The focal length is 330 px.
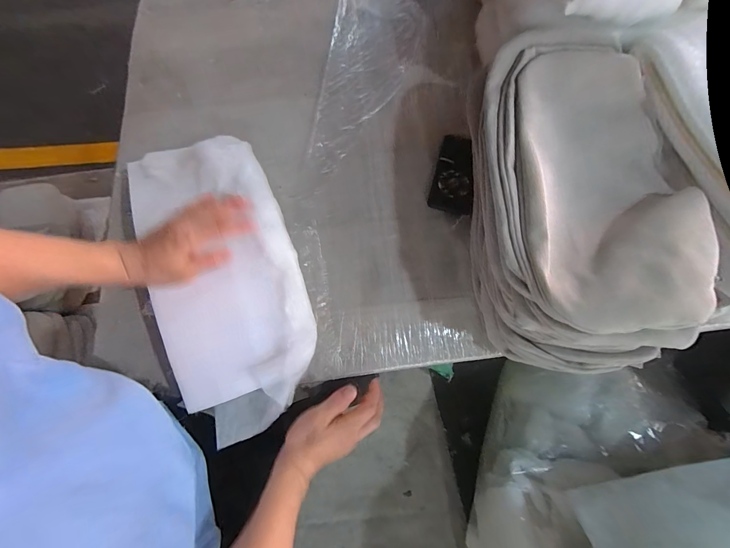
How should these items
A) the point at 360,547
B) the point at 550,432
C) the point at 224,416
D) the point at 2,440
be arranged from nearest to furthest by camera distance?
the point at 2,440, the point at 224,416, the point at 550,432, the point at 360,547

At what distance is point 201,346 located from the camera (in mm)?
487

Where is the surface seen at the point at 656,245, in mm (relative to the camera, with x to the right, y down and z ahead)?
(367, -36, 419)

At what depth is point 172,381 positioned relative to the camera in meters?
0.525

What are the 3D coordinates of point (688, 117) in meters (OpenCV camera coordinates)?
(0.495, -0.239, 0.513)

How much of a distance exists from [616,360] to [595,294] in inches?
6.10

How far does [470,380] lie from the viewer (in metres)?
1.163

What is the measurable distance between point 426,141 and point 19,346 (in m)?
0.643

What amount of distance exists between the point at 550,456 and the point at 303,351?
77.5 cm

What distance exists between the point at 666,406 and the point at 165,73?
1.399 m

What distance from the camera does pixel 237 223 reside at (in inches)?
17.94

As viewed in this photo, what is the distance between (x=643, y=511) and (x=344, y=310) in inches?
29.82

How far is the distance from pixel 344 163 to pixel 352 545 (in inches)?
46.74

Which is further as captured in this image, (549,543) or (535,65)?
(549,543)

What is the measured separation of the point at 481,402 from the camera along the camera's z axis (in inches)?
45.36

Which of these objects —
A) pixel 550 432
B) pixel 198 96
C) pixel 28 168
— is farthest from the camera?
pixel 28 168

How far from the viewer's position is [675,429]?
30.16 inches

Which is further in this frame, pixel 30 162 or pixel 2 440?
pixel 30 162

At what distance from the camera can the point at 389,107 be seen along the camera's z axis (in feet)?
2.234

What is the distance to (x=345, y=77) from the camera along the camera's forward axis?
70.6 cm

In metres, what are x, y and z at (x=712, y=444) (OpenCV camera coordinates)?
(0.877, 0.430, 0.833)

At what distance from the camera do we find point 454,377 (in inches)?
46.65

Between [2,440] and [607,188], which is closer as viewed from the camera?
[2,440]
